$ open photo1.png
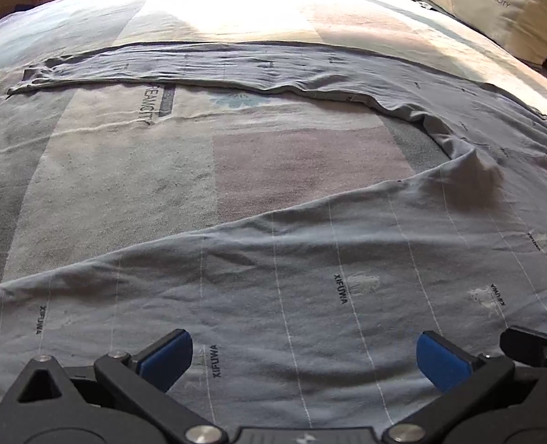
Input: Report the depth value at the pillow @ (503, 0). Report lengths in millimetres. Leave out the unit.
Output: 616
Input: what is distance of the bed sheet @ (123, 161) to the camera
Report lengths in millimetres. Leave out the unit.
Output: 274
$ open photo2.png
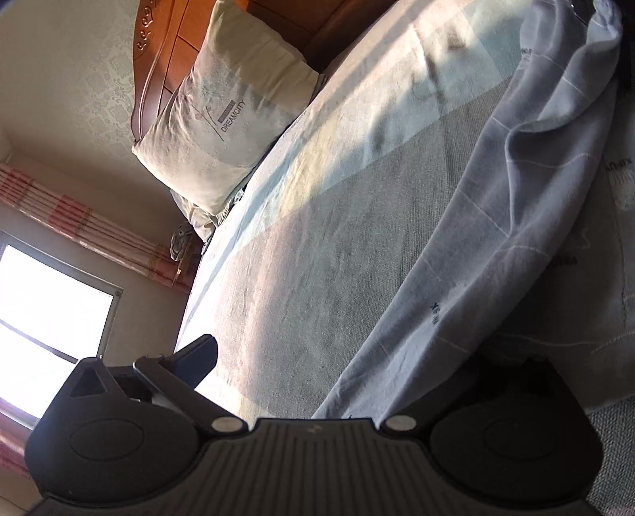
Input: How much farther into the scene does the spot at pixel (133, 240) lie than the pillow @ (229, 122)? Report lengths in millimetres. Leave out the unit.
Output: 1295
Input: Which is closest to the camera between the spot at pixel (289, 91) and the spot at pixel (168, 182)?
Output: spot at pixel (289, 91)
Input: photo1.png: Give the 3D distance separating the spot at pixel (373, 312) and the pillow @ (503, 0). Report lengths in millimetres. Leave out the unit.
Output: 942
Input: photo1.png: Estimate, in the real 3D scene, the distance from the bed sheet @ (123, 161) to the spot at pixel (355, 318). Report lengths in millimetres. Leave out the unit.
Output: 223
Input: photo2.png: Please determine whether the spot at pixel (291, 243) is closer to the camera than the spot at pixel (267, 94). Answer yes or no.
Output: Yes.
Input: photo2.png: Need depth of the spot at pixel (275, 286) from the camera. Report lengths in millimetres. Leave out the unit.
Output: 341
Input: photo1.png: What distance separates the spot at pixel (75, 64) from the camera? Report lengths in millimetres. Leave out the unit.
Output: 425
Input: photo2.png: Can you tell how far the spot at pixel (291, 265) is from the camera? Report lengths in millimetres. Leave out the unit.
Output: 323
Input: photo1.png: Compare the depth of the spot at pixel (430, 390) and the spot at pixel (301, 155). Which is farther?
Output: spot at pixel (301, 155)
